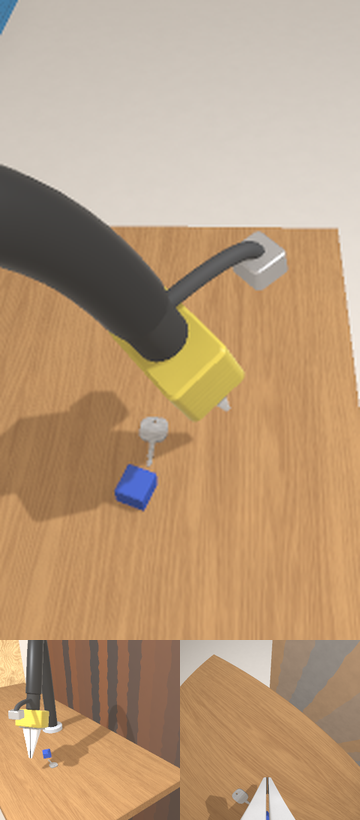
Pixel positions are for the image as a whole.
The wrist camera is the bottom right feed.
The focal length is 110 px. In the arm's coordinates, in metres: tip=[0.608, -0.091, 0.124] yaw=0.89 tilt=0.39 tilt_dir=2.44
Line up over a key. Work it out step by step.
Key: at (240, 796)
Where the gripper would land: (267, 771)
Gap right in the image ≈ -0.051 m
Gap up in the image ≈ -0.052 m
Image right, in the arm's axes = (cos(yaw), sin(yaw)) = (cos(0.89), sin(0.89)) = (0.629, 0.777)
Image up, in the arm's axes = (-sin(yaw), cos(yaw)) = (-0.777, 0.629)
Move = gap right × image right + gap up × image up = -0.051 × (0.629, 0.777) + (-0.052) × (-0.777, 0.629) = (0.008, -0.072) m
Goal = tip + move = (0.608, -0.091) + (0.008, -0.072) = (0.616, -0.163) m
Length of the move = √(0.008² + (-0.072)²) = 0.072 m
Lined up before the move (within 0.02 m)? 0.072 ≥ 0.02, so no
